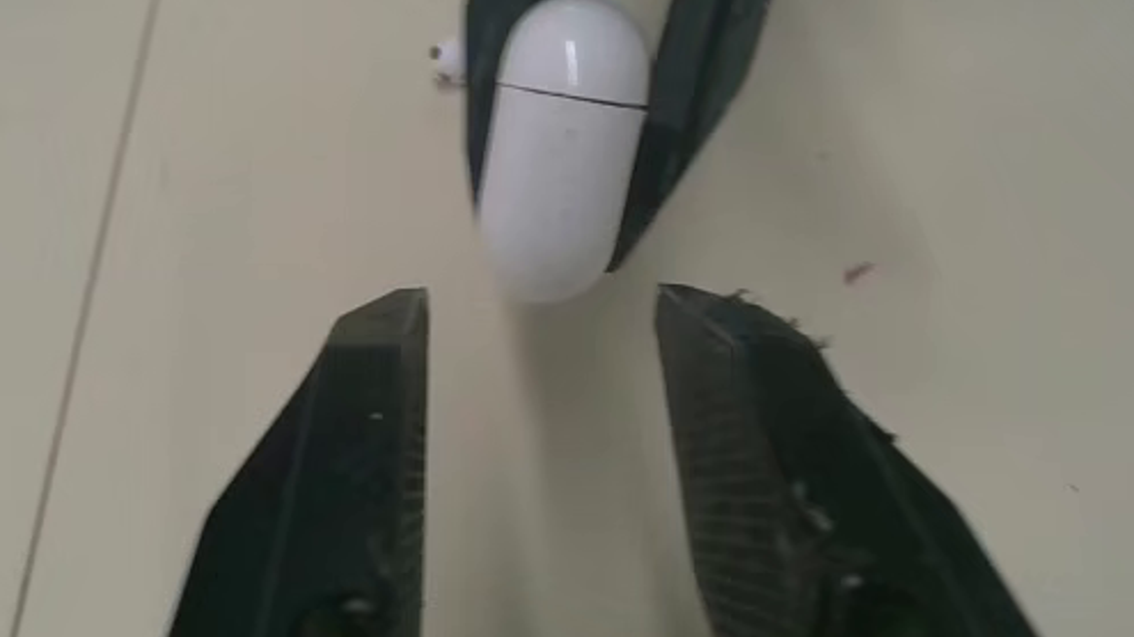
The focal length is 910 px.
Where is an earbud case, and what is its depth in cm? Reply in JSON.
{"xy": [557, 140], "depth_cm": 12.7}
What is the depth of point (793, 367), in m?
0.076
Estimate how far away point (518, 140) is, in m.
0.129
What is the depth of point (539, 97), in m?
0.127
